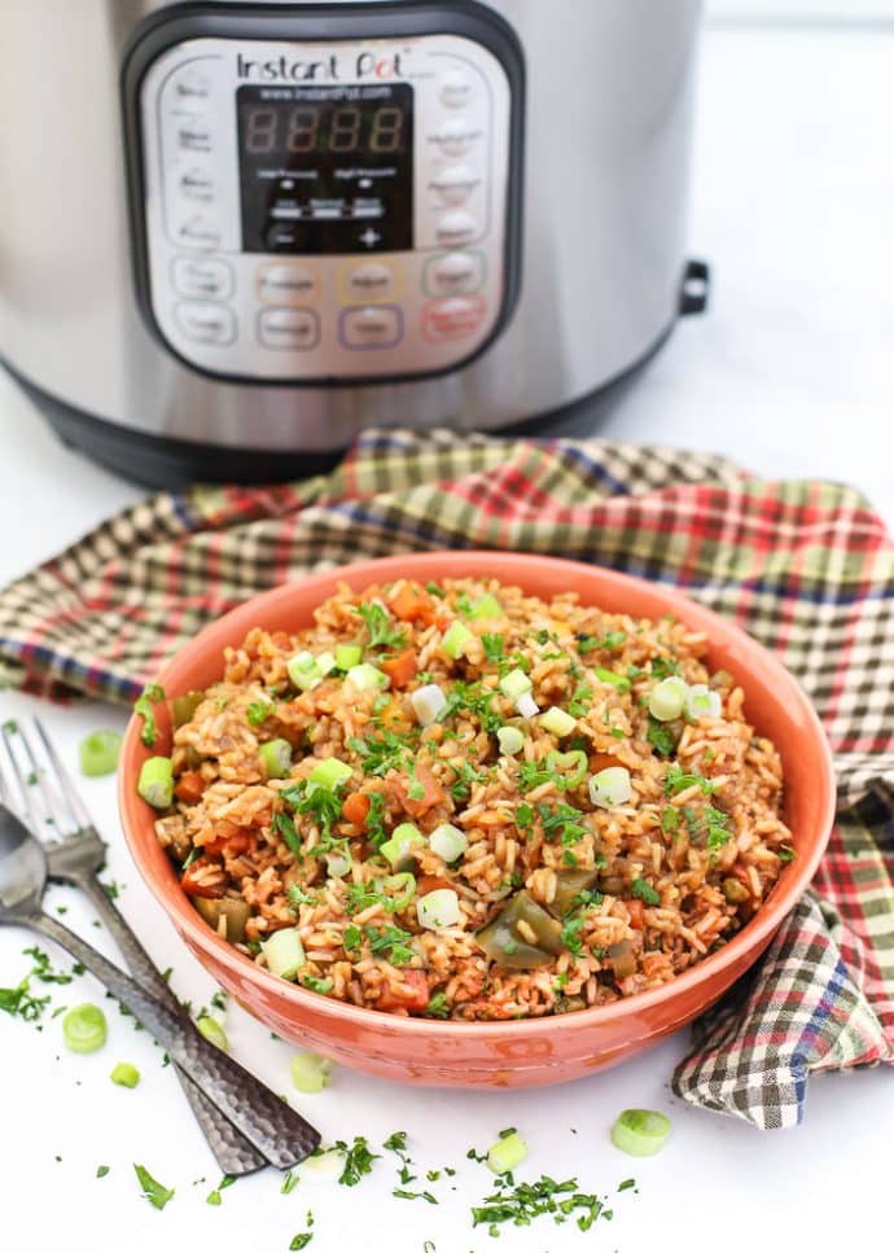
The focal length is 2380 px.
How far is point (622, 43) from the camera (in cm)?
83.3
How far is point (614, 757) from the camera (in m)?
0.71
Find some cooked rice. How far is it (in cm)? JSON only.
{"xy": [478, 792], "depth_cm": 70.2}
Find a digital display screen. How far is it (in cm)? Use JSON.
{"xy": [327, 169], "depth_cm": 81.8}
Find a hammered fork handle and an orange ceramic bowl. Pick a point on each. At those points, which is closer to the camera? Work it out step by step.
Hammered fork handle: at (156, 985), depth: about 73.9 cm
Orange ceramic bowl: at (539, 1034), depth: about 65.6 cm
Depths: 65.6 < 73.9
Closer: orange ceramic bowl
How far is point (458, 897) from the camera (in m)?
0.69
